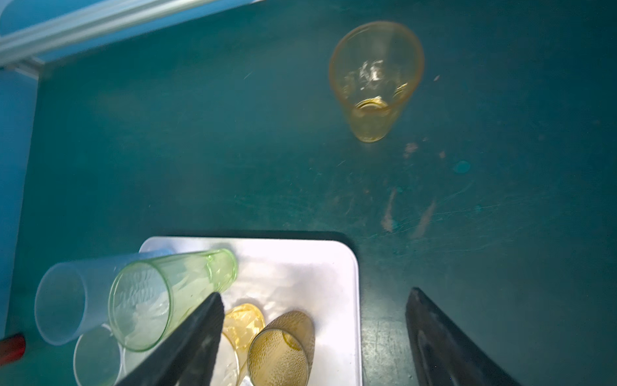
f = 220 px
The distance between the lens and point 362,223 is 12.8 inches.
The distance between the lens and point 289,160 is 14.1 inches.
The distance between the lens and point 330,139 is 13.5 inches.
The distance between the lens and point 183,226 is 15.8 inches.
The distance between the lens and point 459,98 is 11.8 inches.
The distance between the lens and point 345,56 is 8.5 inches.
